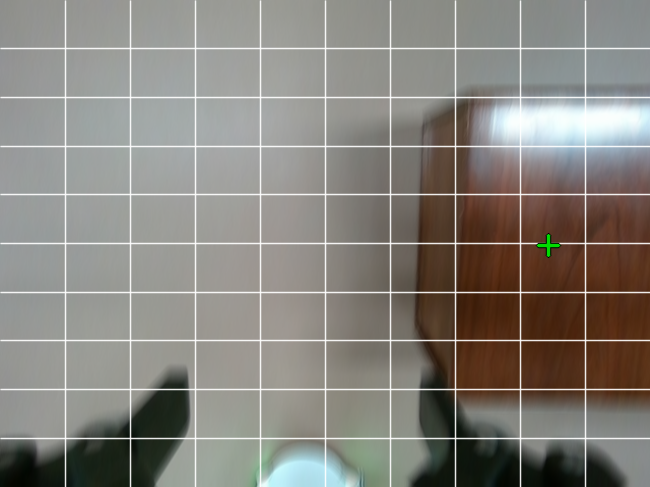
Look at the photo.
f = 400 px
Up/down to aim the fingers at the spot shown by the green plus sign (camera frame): up
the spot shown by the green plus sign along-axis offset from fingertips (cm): 26
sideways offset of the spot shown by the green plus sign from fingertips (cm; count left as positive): -25
